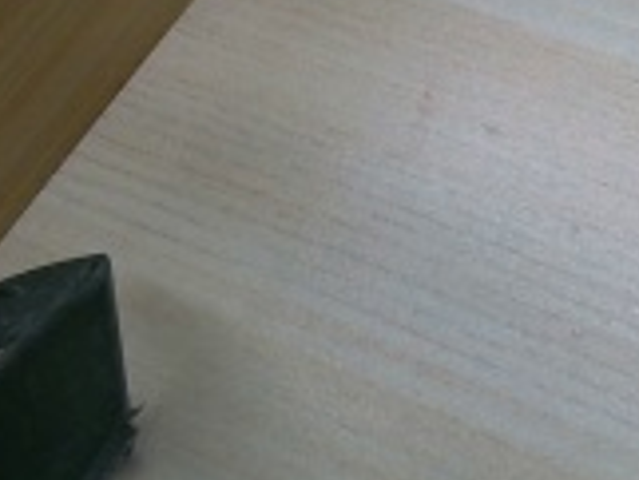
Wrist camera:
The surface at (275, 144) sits 11.8 cm from the camera.
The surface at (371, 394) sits 10.1 cm from the camera.
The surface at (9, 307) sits 7.5 cm from the camera.
